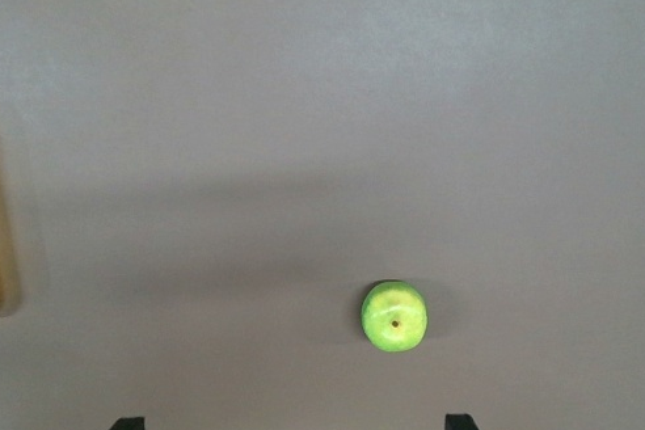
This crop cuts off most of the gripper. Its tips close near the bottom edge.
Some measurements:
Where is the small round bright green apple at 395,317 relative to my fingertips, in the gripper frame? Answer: 8.9 centimeters right, 7.5 centimeters down, 40.4 centimeters forward
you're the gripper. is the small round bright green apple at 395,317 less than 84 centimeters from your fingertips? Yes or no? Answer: Yes
